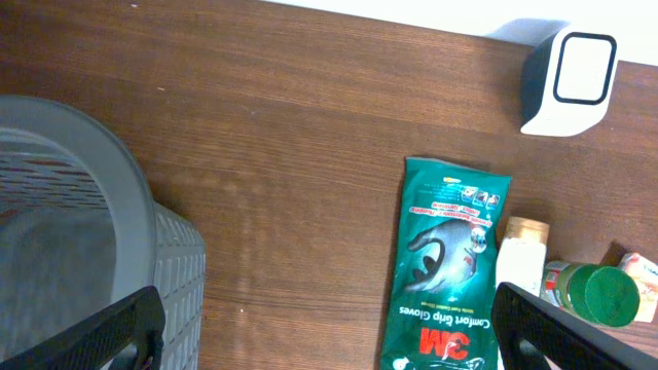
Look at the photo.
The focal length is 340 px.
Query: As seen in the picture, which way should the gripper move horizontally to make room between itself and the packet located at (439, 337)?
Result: left
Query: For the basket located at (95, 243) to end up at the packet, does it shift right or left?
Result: right
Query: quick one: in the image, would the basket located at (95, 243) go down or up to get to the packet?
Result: down
